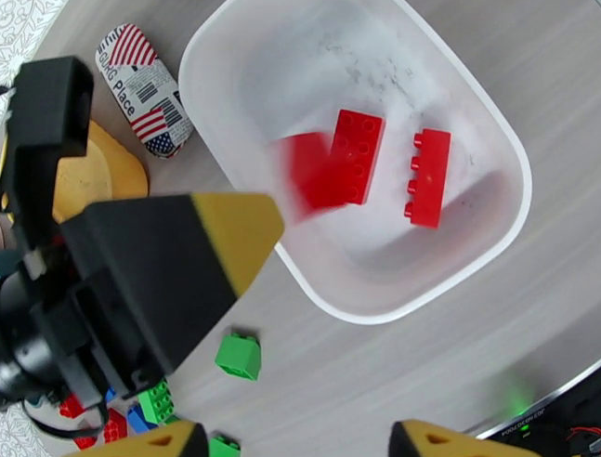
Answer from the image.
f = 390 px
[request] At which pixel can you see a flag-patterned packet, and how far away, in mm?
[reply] <140, 87>, 319 mm
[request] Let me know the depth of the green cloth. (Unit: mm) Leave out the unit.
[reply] Not found.
